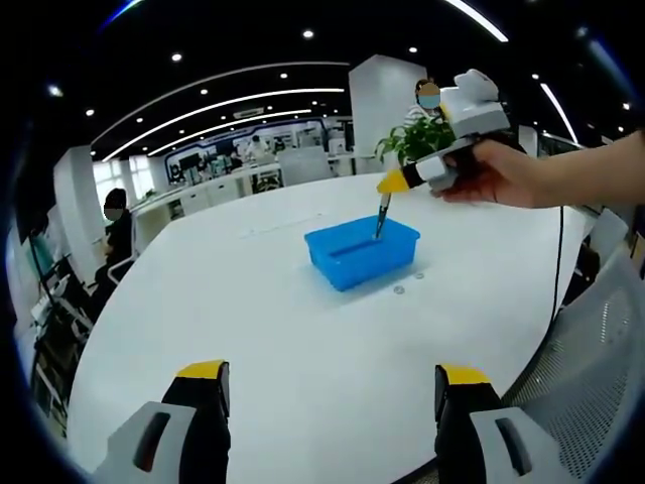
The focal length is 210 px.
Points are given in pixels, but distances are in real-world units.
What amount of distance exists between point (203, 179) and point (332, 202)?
4868 millimetres

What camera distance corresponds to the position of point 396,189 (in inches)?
9.22

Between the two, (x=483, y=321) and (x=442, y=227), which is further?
(x=442, y=227)

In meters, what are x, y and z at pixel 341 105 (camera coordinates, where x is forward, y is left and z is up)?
(4.089, -0.168, 3.691)

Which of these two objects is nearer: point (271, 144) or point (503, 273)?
point (503, 273)

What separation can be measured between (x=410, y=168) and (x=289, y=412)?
284mm

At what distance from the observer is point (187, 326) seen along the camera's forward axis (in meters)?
0.265

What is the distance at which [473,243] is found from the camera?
0.395 metres

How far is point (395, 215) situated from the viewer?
555 millimetres

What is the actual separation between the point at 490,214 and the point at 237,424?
2.576 feet

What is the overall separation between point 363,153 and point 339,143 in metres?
0.475

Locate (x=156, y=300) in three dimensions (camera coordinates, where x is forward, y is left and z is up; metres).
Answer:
(0.320, 0.367, -0.084)

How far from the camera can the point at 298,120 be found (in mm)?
4163

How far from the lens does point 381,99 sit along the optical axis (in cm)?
223.5

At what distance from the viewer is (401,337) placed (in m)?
0.230

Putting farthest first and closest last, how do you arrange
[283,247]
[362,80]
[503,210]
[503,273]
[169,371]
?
1. [362,80]
2. [503,210]
3. [283,247]
4. [503,273]
5. [169,371]

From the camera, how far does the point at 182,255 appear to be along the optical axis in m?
0.484

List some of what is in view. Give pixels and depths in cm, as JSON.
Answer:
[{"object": "blue container", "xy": [353, 264], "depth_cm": 29.1}, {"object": "washers", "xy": [400, 288], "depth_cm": 30.4}, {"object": "table", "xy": [253, 334], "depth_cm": 25.2}]
